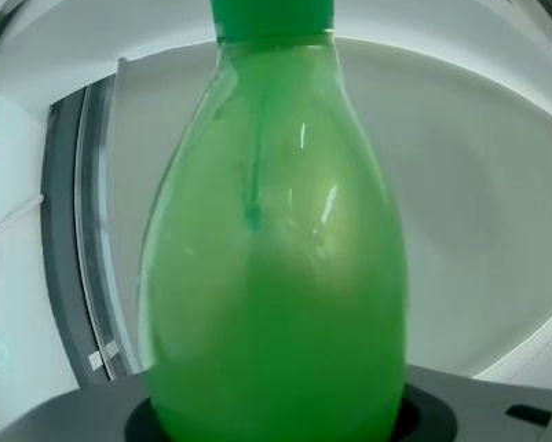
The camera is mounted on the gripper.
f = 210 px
I want to know how far the surface at [147, 201] is from the camera. Answer: That's 30.0 cm.
From the camera, how far is the surface at [461, 120]? Answer: Roughly 33.8 cm.
Does the surface at [372, 114] lie beyond 59 cm of the camera? Answer: Nope.
I want to know how far the surface at [461, 97] is from the camera. Answer: It's 34.8 cm away.
In this picture, how far from the camera is the surface at [359, 91]? Answer: Around 33.3 cm.
